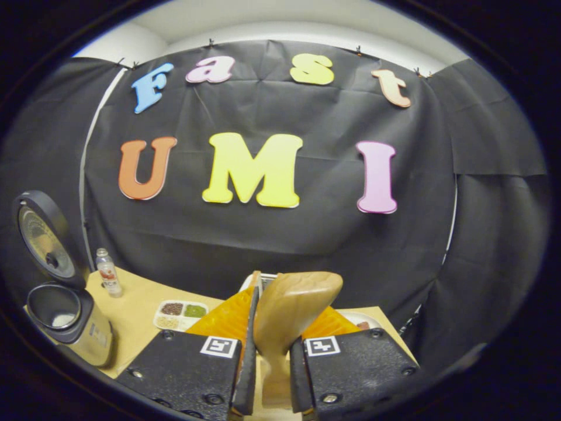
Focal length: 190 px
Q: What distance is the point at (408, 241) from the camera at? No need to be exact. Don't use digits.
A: six hundred thirty millimetres
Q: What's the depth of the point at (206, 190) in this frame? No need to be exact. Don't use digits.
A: six hundred fifty-six millimetres
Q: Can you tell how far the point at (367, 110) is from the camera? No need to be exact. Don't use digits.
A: six hundred thirty millimetres
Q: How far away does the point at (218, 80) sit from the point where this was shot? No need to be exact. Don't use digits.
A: six hundred twenty-three millimetres
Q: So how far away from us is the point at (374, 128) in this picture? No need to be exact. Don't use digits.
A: six hundred thirty-three millimetres
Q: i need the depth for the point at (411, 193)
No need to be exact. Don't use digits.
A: six hundred twenty-four millimetres
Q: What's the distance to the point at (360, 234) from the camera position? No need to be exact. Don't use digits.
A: six hundred forty millimetres
